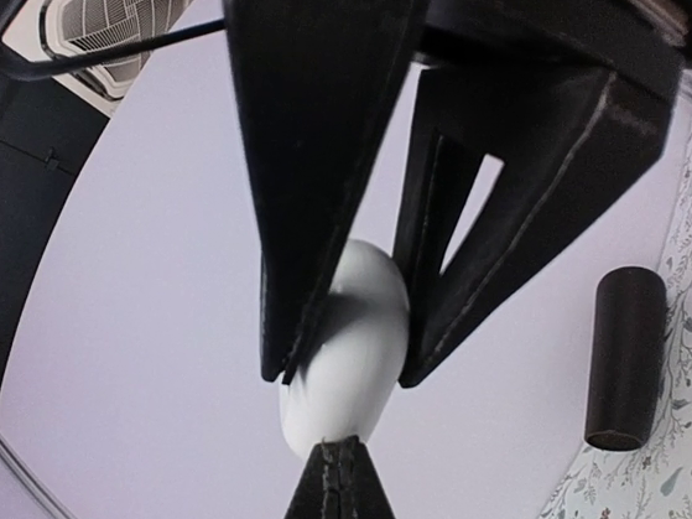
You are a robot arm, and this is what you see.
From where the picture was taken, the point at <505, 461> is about 50.3cm away.
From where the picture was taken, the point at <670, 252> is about 47.4cm away.
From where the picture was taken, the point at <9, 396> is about 65.6cm away.
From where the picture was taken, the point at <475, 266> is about 7.1cm away.
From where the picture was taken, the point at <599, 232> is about 52.4cm away.
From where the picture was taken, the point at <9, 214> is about 213.8cm away.
